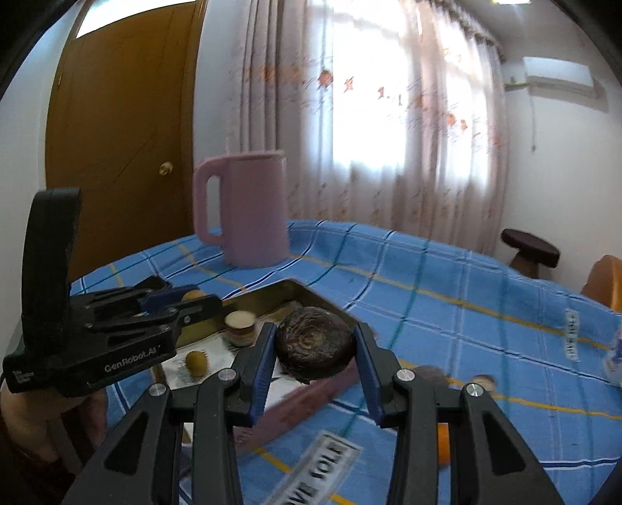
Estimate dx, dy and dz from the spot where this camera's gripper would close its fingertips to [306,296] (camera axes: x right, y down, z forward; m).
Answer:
(-0.010, 0.000, 0.170)

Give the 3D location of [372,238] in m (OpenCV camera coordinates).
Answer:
(0.110, -0.054, 0.439)

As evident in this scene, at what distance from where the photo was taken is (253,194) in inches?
15.56

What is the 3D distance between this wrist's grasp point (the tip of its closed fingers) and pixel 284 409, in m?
0.074

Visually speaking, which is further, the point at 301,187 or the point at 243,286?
the point at 301,187

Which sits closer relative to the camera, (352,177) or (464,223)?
(352,177)

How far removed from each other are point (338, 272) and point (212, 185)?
2.418ft

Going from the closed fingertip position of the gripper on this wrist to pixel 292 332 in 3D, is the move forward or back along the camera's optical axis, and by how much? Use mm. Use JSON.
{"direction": "back", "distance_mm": 21}

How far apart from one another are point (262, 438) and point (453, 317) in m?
0.289

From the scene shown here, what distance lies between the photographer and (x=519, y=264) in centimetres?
141.1

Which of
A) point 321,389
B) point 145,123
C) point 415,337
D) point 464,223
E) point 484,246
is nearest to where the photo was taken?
point 321,389

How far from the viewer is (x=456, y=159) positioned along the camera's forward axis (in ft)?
4.520

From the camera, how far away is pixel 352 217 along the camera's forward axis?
1276mm

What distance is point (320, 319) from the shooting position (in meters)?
0.114

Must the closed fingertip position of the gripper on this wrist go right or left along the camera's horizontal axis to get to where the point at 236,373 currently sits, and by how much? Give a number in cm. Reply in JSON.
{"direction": "left", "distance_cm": 2.8}

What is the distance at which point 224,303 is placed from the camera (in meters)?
0.258

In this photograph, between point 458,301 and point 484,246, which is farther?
point 484,246

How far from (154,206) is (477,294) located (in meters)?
1.168

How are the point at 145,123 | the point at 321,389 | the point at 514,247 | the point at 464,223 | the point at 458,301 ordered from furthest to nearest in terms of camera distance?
1. the point at 464,223
2. the point at 514,247
3. the point at 145,123
4. the point at 458,301
5. the point at 321,389

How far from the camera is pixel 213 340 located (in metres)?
0.257

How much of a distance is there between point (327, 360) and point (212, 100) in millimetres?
1100

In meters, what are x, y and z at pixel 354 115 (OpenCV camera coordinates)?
(0.207, -0.762, 1.015)

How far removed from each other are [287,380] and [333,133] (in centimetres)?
108.0

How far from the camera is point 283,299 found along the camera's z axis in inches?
12.56

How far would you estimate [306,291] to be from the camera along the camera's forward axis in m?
0.294

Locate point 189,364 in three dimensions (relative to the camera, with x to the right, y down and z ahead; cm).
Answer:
(-12.3, 9.7, 19.9)

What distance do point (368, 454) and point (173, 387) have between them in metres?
0.190
